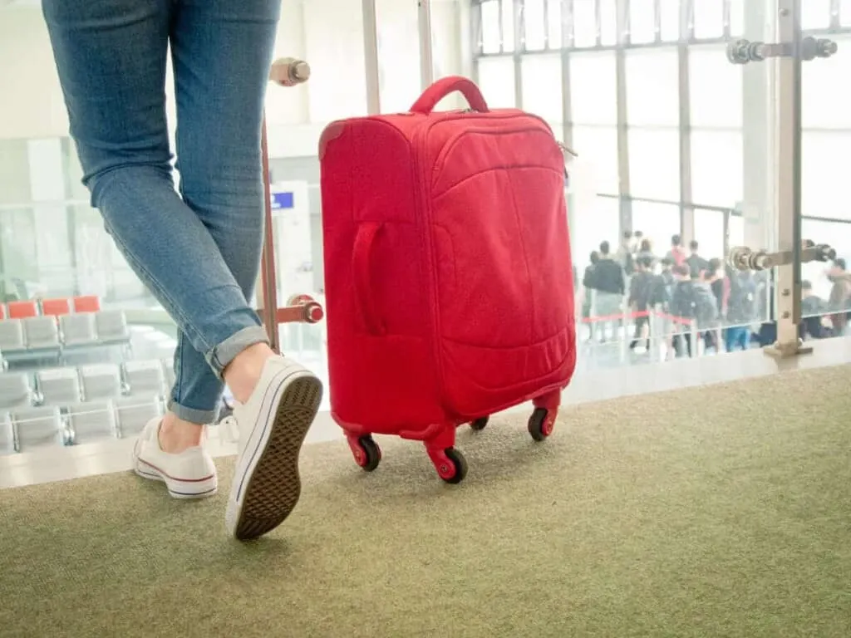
the red suitcase how wide
(Unit: meters) roughly 0.38 m
the white sneaker @ [271, 447] how wide
(Unit: meters) roughly 0.10 m
Of the rolled jeans cuff @ [234, 347] and the red suitcase, which lies nearer to the camera? the rolled jeans cuff
how long the red suitcase is (meters)? roughly 0.62 m
Checking: how far is the white sneaker @ [271, 447] from my camera right now (meters)? roughly 2.05 m
Straight-line distance, the red suitcase @ [445, 272] to the white sneaker @ [271, 447] (meters)? roughly 0.53 m
What is the longest measurement of the white sneaker @ [271, 447] (meters)? roughly 0.23 m
